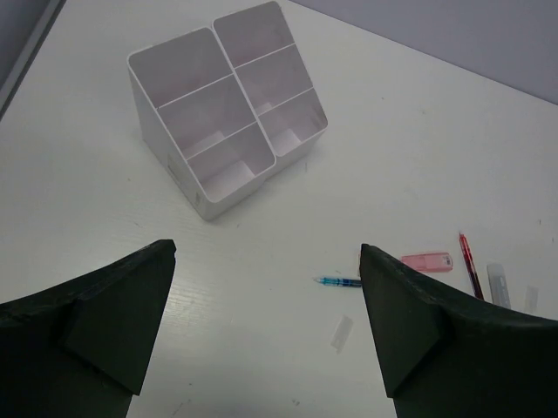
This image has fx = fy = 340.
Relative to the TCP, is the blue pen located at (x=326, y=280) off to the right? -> yes
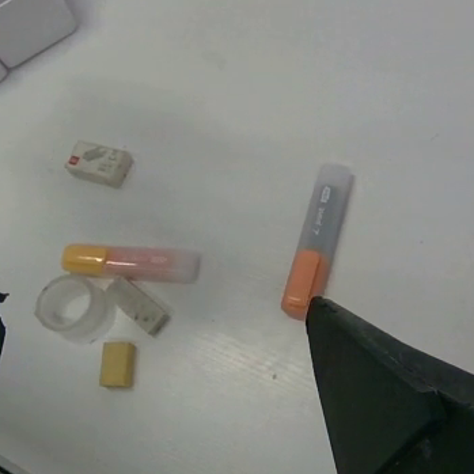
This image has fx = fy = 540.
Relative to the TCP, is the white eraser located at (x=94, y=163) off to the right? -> no
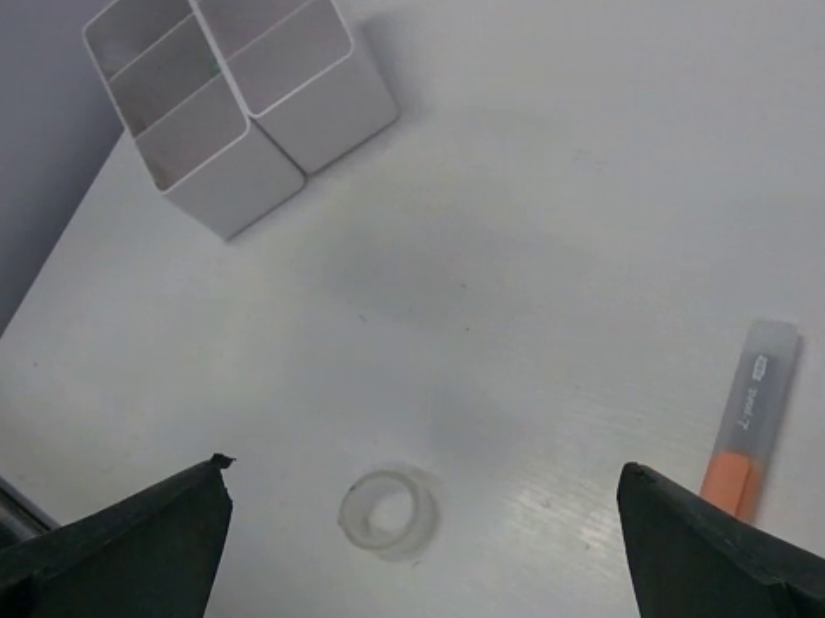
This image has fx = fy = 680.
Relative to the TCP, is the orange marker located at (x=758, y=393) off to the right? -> yes
